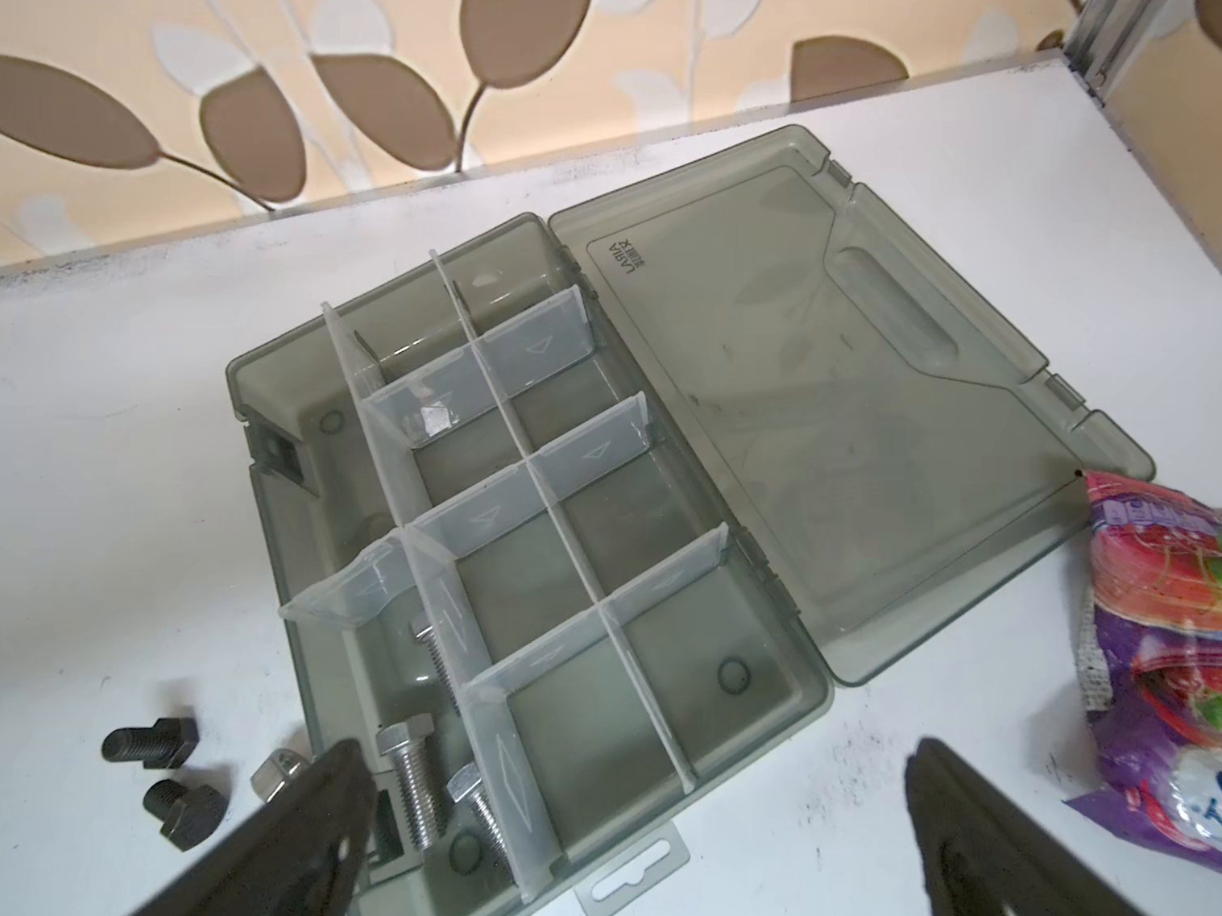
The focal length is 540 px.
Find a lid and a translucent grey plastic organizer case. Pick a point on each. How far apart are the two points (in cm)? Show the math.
Lid: at (891, 439), depth ≈ 30.1 cm
Translucent grey plastic organizer case: at (660, 509), depth ≈ 29.5 cm
Offset across the image ≈ 13.3 cm
Depth offset = 30.1 - 29.5 = 0.6 cm
Distance = √(offset across the image² + depth offset²) = √(13.3² + 0.6²) = 13.3 cm
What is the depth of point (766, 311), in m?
0.340
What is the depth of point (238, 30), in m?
0.348
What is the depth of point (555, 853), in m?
0.230
